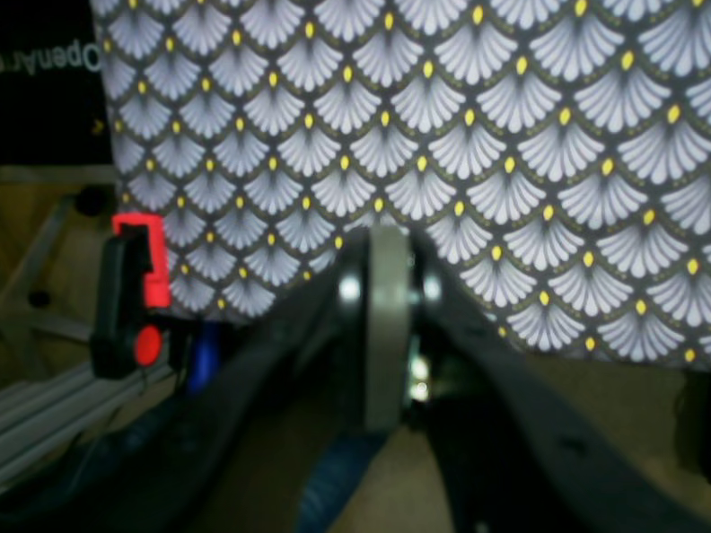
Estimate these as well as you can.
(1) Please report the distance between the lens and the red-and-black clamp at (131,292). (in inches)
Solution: Roughly 10.9 inches.
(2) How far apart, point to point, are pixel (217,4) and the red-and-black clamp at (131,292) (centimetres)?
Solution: Roughly 15.7 centimetres in a straight line.
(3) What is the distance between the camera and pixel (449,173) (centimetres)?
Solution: The camera is 22.0 centimetres from pixel (449,173).
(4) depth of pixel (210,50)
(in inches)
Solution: It's 9.8 inches away.
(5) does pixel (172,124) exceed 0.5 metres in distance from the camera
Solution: No.
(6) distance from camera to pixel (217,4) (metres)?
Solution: That's 0.243 metres.
